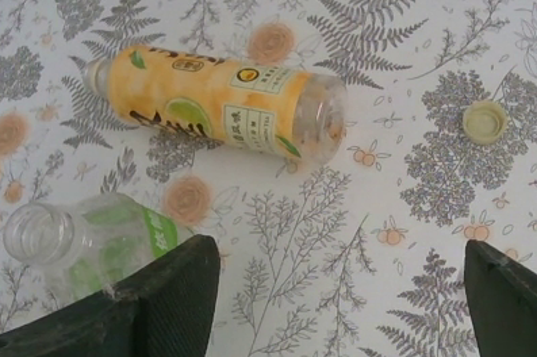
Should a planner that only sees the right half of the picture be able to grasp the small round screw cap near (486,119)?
Yes
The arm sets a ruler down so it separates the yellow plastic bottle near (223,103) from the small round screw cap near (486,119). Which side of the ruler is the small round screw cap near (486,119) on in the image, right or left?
Right
